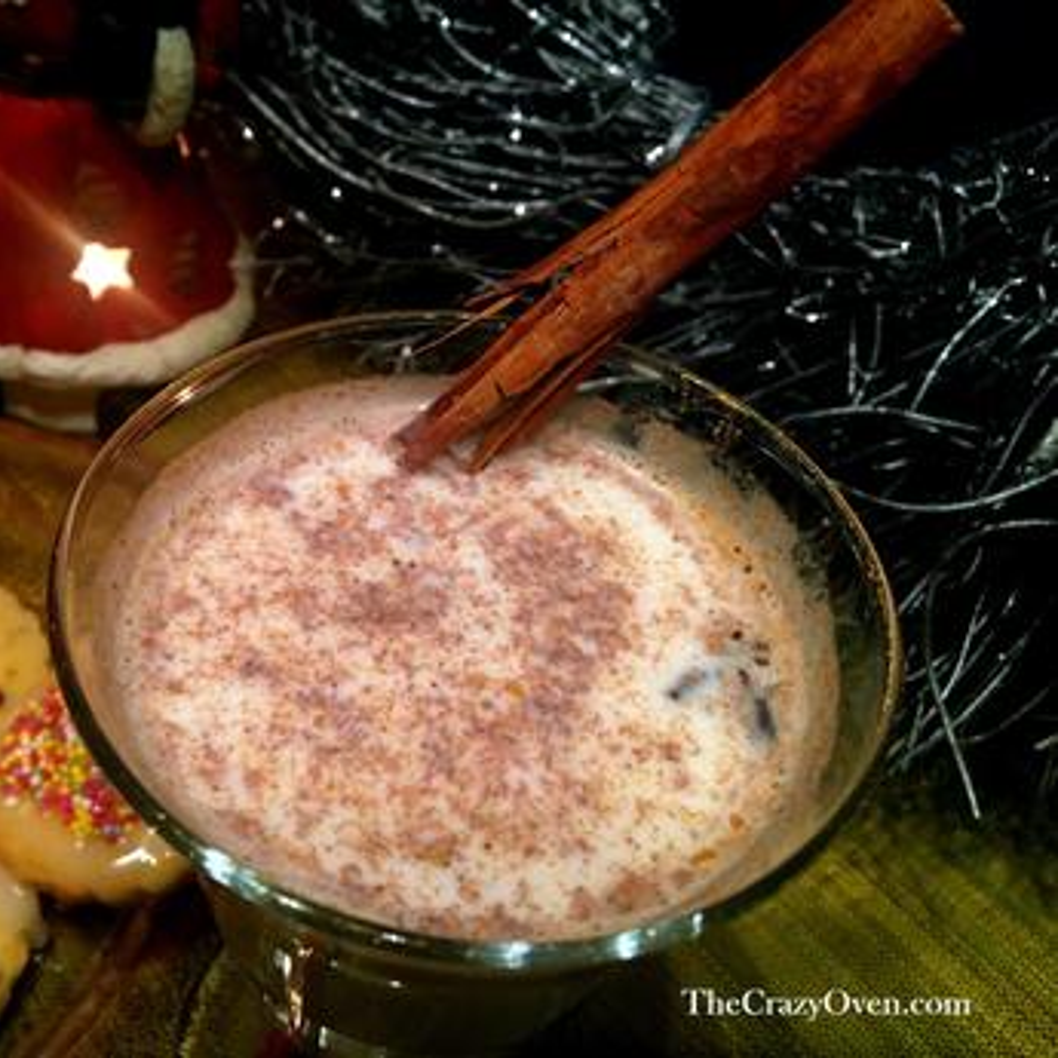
Operator: What does the glass rim near (409,936) measure across?
[A] 46 mm
[B] 88 mm
[C] 168 mm
Robot: B
Operator: What does the glass of hot chocolate near (464,676) measure across?
[A] 152 mm
[B] 99 mm
Robot: B
Operator: So how far away from us is the glass of hot chocolate near (464,676) in this picture?
[A] 259 mm
[B] 147 mm
Robot: A
Operator: Estimate how far from the lens the glass rim near (409,936) is.
[A] 80 mm
[B] 229 mm
[C] 48 mm
[D] 136 mm
Robot: B
Operator: Between the glass of hot chocolate near (464,676) and the glass rim near (409,936), how far is it?
[A] 82 mm
[B] 40 mm
Robot: B
